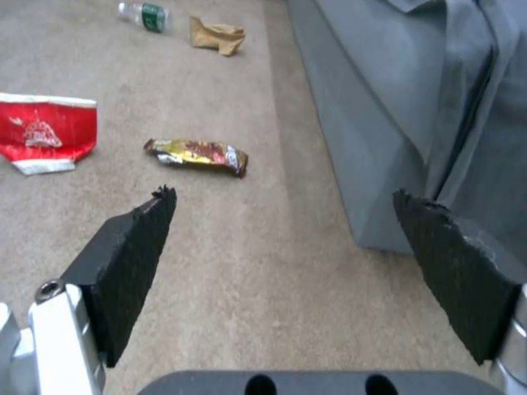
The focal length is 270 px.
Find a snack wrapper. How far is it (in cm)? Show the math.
Position in the image: (196, 155)
Edge pixels: (144, 145), (248, 163)
Size in pixels = √((248 - 144)² + (163 - 145)²) = 106 px
Physical size ≈ 20.5 cm
Distance = focal length × physical size / size in pixels = 270 × 20.5 / 106 = 52.2 cm
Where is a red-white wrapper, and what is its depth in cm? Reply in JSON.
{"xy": [46, 135], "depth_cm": 43.6}
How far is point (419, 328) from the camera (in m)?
0.404
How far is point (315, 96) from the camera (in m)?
0.796
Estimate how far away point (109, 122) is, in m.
0.565
